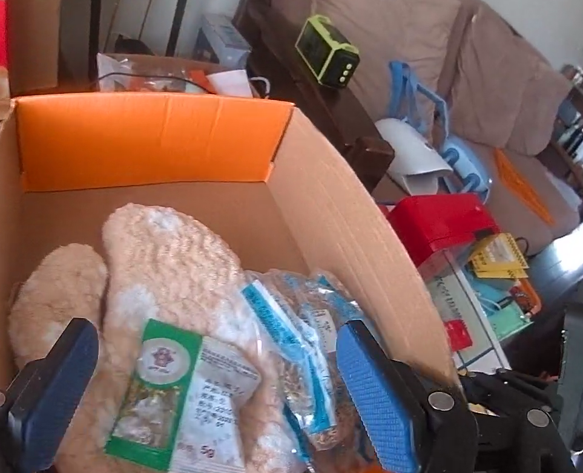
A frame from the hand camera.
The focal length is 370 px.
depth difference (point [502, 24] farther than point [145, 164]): 905 mm
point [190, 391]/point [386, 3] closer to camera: point [190, 391]
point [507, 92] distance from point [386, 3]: 801 mm
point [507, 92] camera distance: 1301 mm
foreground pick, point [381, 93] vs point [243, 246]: point [243, 246]
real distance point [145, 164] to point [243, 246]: 107 mm
